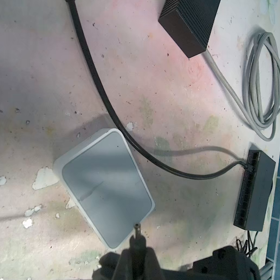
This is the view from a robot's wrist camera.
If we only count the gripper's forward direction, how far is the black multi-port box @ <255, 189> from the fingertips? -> That'd be 24.7 centimetres.
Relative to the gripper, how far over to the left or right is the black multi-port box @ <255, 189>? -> I'd say 25.7 centimetres right.
